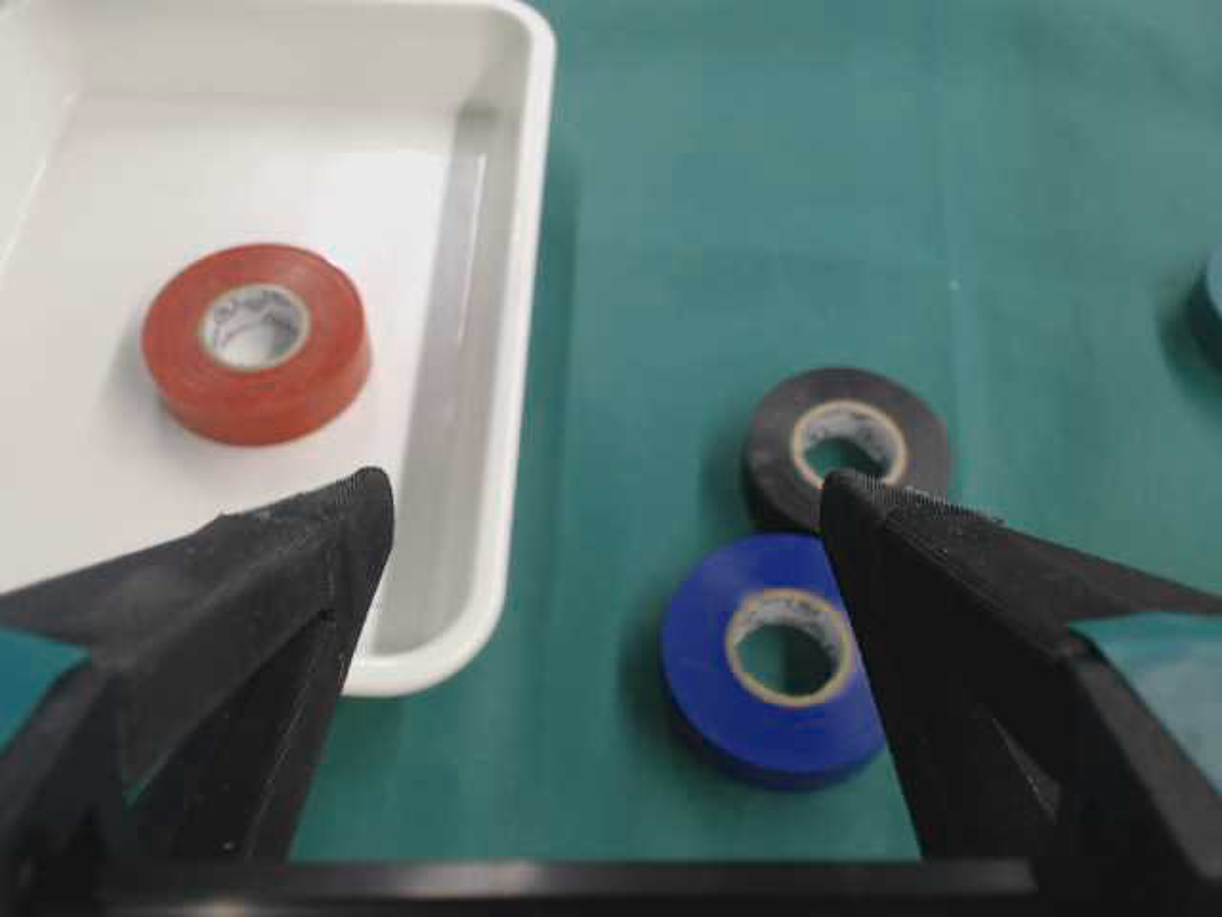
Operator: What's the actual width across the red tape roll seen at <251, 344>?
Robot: Roughly 0.073 m
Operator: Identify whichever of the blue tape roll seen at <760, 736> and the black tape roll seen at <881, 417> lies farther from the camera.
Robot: The black tape roll
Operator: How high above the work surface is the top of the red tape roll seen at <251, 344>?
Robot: Roughly 0.024 m
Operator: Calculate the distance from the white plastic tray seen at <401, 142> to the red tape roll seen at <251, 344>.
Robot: Roughly 0.117 m
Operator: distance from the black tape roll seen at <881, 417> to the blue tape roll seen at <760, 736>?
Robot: Roughly 0.121 m
